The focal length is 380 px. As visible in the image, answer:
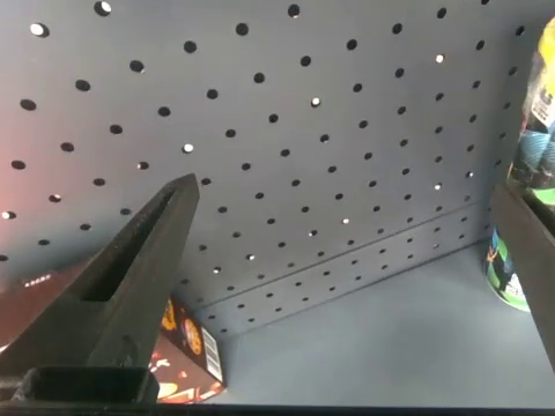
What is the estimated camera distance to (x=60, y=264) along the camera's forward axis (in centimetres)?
24.6

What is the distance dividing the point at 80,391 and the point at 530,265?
0.350 ft

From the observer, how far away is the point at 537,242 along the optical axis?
0.308 feet

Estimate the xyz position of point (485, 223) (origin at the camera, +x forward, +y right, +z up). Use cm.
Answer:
(32.6, 18.7, -1.4)

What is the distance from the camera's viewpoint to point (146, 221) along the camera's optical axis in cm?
10.3

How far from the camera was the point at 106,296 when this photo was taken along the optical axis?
0.09 meters

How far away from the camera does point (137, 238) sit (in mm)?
98

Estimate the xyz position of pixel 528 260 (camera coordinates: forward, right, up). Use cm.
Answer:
(9.8, 6.9, -1.4)

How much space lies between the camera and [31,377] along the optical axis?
65 mm

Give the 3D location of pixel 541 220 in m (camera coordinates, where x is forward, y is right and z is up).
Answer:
(0.097, 0.072, -0.003)

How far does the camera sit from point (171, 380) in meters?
0.27

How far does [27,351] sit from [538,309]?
11.5 cm

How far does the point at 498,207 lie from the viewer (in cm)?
11.7

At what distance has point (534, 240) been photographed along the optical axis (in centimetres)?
9.5
